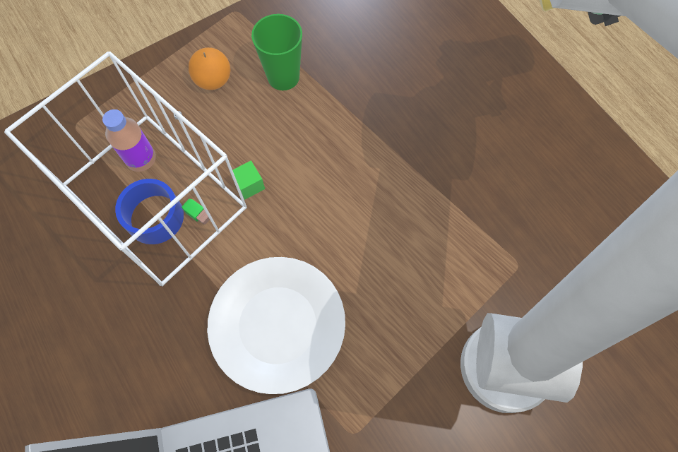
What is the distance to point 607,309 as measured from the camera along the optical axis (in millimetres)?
457

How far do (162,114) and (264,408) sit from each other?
52.5 cm

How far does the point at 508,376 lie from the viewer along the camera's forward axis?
683 millimetres

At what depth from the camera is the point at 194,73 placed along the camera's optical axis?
947mm

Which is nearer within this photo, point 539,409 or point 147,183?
point 539,409

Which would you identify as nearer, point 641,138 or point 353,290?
point 353,290

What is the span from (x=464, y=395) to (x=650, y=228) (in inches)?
19.56

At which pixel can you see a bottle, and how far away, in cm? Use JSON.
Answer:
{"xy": [128, 141], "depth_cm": 85.7}

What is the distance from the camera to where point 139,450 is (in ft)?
2.408

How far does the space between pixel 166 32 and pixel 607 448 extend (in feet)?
6.273

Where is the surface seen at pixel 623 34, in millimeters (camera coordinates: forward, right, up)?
(2055, 1029, 691)

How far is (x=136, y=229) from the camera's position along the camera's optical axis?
2.788ft

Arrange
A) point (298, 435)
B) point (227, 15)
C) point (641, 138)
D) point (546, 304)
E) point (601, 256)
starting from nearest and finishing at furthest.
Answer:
1. point (601, 256)
2. point (546, 304)
3. point (298, 435)
4. point (227, 15)
5. point (641, 138)

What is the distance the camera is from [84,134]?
3.162 feet

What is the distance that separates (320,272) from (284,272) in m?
0.056

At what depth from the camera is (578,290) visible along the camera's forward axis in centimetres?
48.4

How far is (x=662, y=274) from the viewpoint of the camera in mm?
382

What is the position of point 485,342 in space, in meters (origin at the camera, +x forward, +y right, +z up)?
(0.731, 0.189, -0.150)
